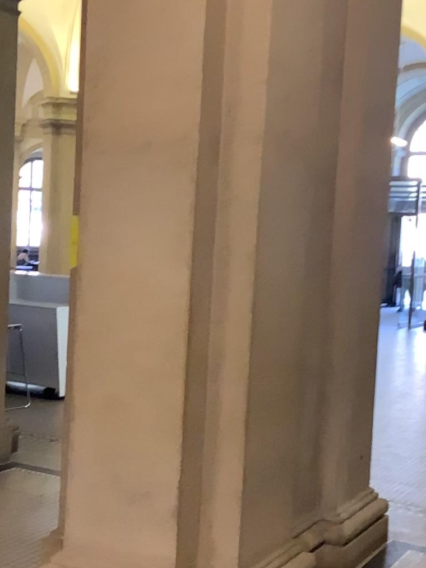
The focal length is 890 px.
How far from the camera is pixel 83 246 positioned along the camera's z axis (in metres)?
3.56

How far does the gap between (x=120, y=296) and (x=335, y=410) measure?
1422 millimetres

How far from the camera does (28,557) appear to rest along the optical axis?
4222 mm

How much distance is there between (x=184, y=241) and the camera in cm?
336

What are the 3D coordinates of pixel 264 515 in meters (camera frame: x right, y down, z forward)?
(0.21, 0.97, 3.73)

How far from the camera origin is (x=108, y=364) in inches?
138

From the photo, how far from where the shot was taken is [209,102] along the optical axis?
3.43m

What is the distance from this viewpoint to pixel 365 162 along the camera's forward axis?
442cm

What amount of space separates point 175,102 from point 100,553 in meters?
1.78

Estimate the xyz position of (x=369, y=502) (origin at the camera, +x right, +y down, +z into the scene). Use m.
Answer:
(0.82, 1.15, 4.68)

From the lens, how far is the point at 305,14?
11.8 feet

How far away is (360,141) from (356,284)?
701mm

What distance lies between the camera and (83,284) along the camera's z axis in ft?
11.7

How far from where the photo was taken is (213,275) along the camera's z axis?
3448mm

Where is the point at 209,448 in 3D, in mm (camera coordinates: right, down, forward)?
(-14, 631, 3429)
